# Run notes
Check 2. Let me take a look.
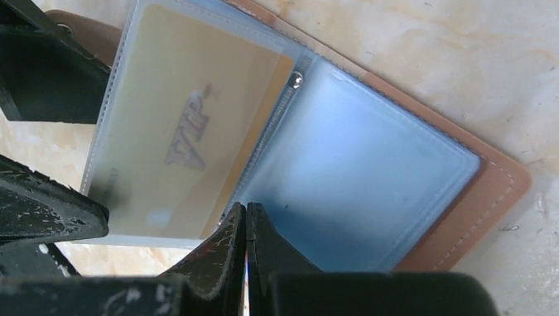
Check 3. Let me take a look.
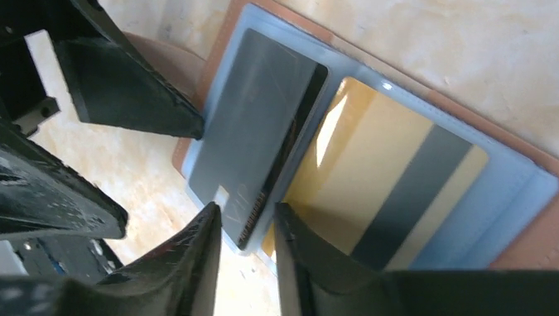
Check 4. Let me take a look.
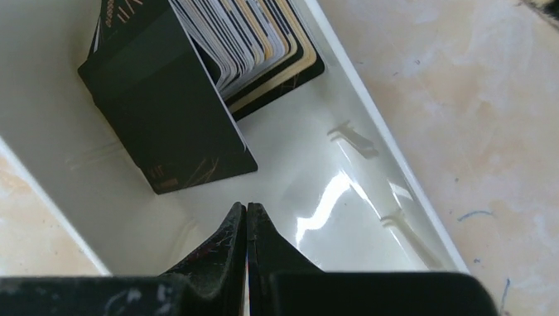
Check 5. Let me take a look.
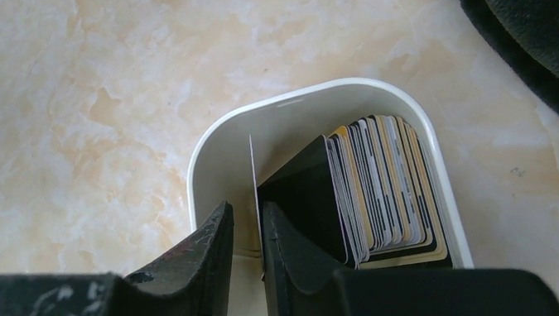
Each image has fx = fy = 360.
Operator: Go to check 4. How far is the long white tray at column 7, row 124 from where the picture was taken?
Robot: 4.2 inches.
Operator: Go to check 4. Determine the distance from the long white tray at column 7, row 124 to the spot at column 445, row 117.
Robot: 7.5 inches.
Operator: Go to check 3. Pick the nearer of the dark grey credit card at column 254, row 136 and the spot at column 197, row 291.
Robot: The spot at column 197, row 291.
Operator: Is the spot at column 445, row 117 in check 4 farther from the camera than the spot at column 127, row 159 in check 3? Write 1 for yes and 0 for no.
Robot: 0
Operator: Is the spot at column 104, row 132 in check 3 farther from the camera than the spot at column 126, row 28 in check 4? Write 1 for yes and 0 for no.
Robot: 1
